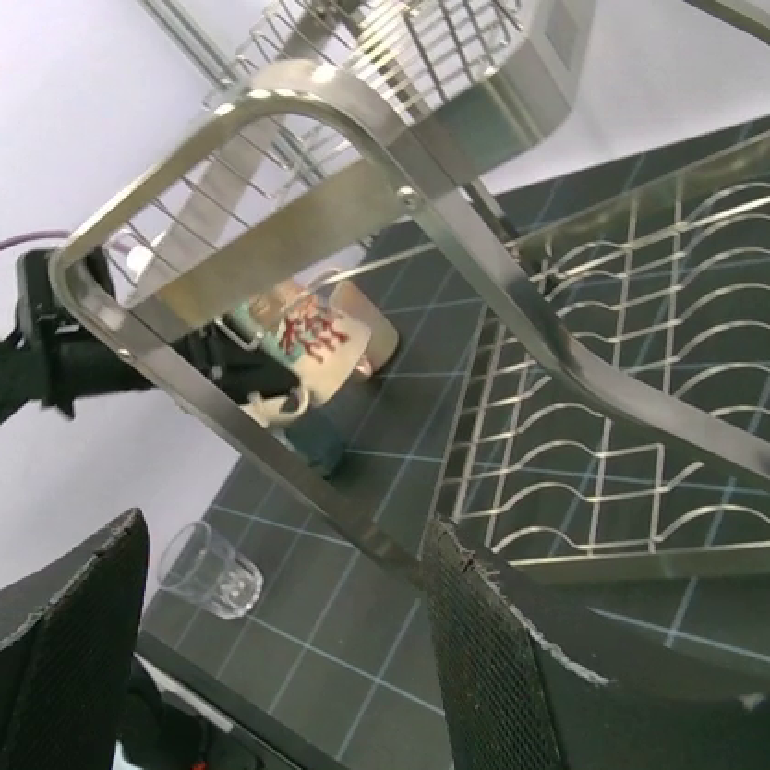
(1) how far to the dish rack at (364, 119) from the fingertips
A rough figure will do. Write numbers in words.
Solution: Fifteen centimetres
